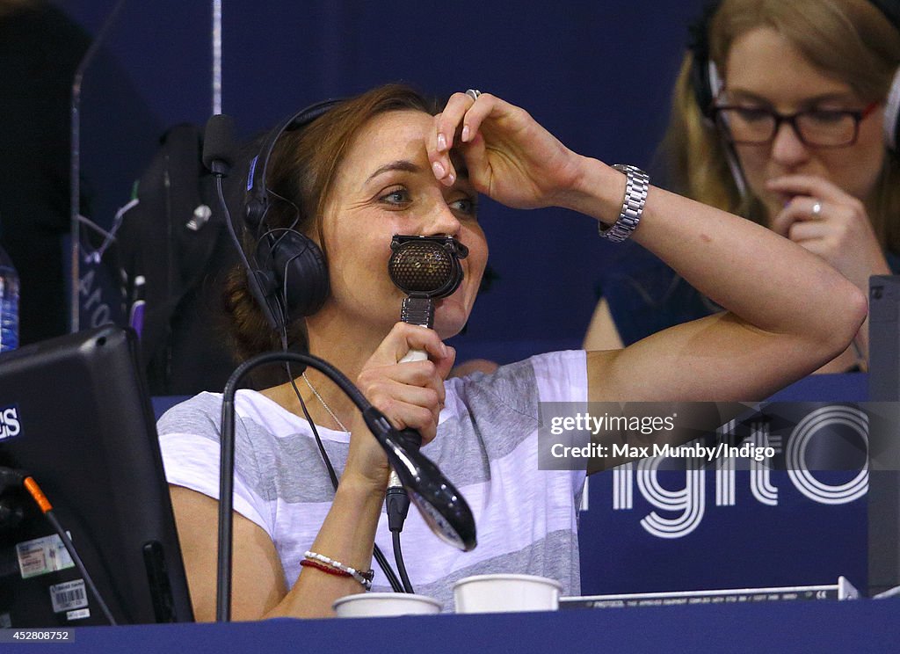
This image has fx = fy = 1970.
the woman wearing headset at column 473, row 415 camera range ... 1.81 metres
the black bag depth (from camera) ... 2.27 metres
camera depth of the headphone headband at column 282, row 247 ... 1.68 metres
